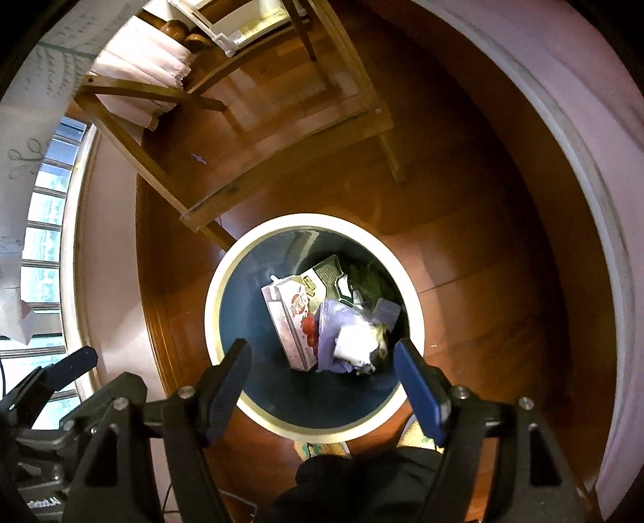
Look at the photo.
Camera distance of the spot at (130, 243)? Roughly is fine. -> It's roughly 23 in from the lens.
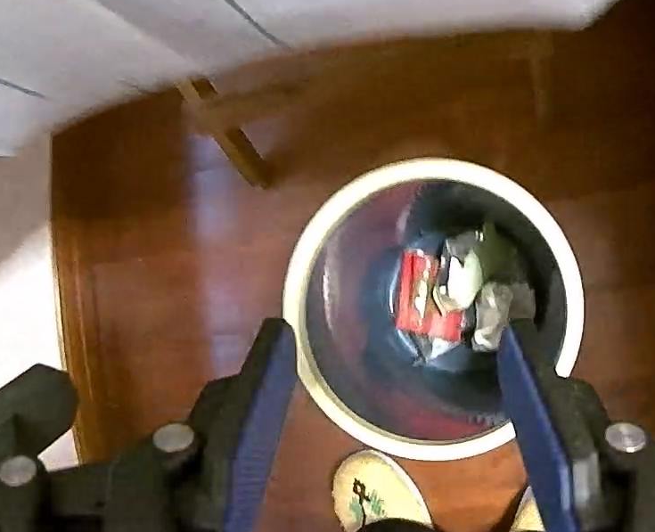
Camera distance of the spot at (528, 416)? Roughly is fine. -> It's roughly 4 in from the lens.
